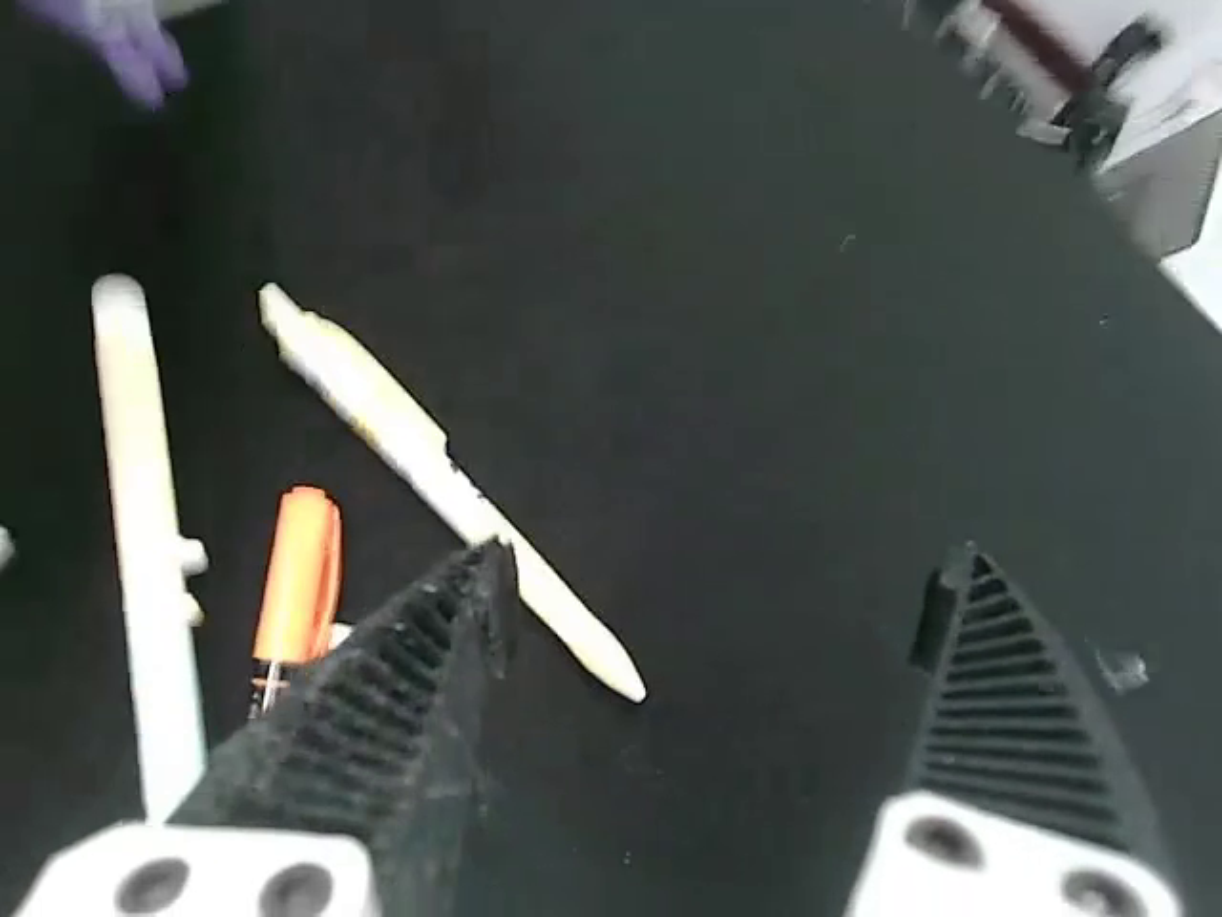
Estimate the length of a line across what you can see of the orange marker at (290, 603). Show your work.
Physical size: about 1.7 cm
Edges: (264, 599), (335, 612)
Size in the image = sqrt((335 - 264)^2 + (612 - 599)^2) = 72 px
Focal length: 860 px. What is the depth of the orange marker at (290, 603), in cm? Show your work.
Distance from the camera = focal length * physical size / size in the image = 860 * 1.7 / 72 = 20.3 cm
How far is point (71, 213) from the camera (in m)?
0.22
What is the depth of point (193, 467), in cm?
21.4
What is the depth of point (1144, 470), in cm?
33.3
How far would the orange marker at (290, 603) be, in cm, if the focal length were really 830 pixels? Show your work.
Distance from the camera = focal length * physical size / size in the image = 830 * 1.7 / 72 = 19.6 cm
